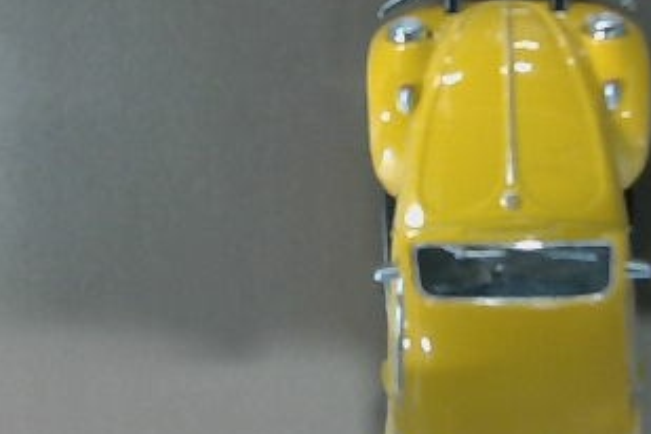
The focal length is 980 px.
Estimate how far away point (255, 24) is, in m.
0.180
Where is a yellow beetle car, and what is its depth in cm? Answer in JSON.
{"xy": [508, 72], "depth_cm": 15.4}
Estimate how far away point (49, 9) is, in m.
0.180
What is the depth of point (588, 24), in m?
0.158
